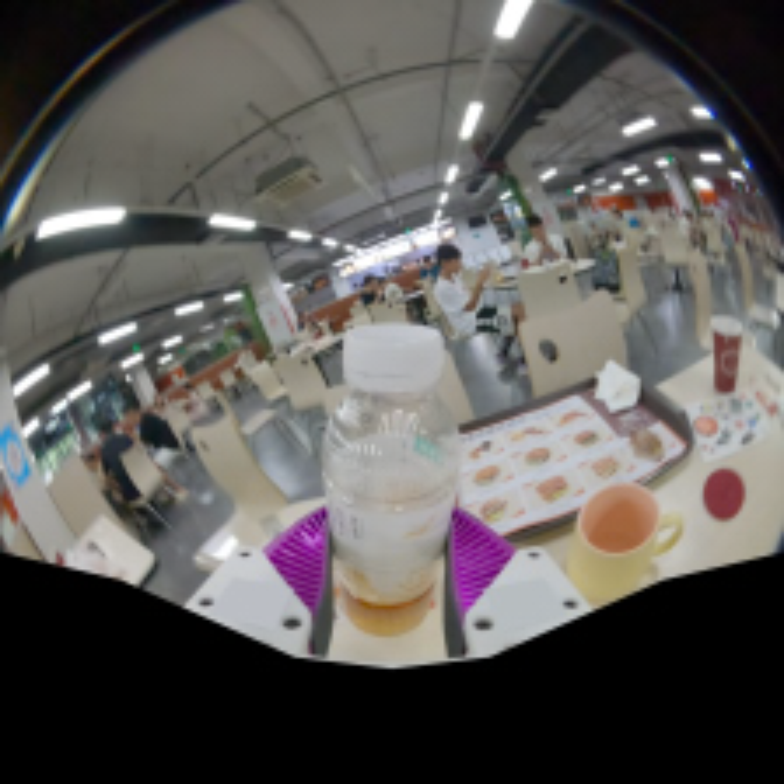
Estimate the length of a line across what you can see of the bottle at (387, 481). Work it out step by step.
Real size: about 4.7 cm
Edge pixels: (327, 481), (456, 481)
Size in pixels = 456 - 327 = 129 px
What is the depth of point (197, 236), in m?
3.286
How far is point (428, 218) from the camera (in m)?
7.170
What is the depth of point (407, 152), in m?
4.497
